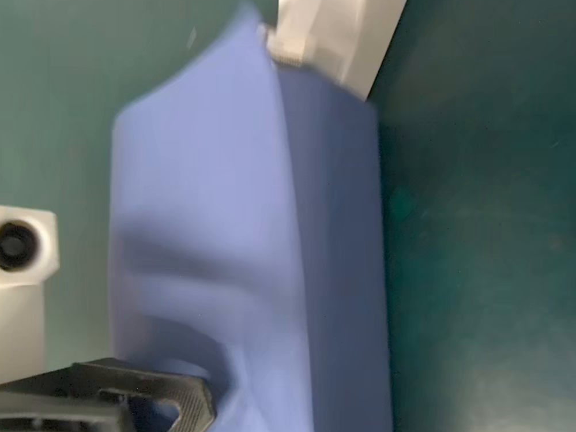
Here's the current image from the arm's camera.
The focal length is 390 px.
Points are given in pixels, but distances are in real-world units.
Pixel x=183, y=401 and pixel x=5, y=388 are 6.8 centimeters apart.
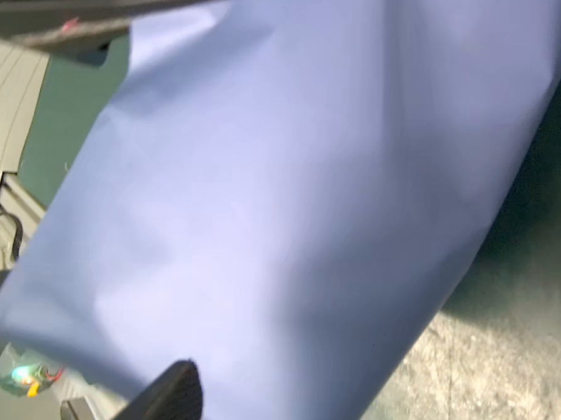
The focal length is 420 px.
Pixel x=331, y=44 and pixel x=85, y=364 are 12.6 centimeters apart.
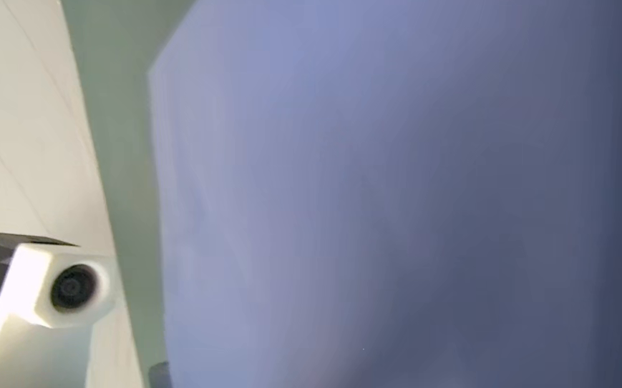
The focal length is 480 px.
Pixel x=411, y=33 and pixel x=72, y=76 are 80.5 centimeters apart.
